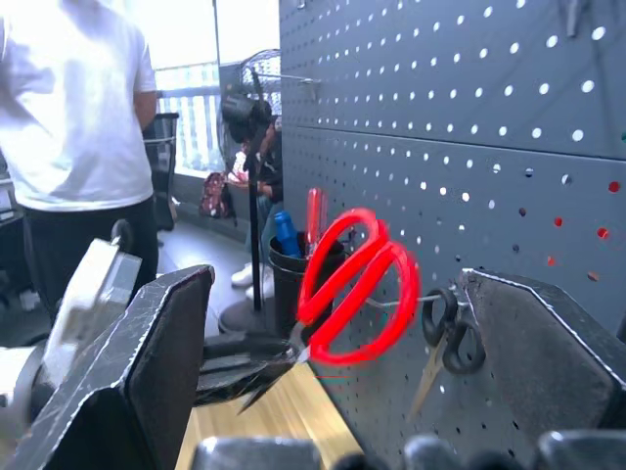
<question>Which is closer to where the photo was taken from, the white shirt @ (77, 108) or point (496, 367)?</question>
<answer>Point (496, 367).</answer>
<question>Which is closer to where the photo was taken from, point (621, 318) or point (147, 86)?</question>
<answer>Point (621, 318).</answer>
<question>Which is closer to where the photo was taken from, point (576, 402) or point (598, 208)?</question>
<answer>Point (576, 402).</answer>
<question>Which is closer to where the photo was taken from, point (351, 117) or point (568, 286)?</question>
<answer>Point (568, 286).</answer>
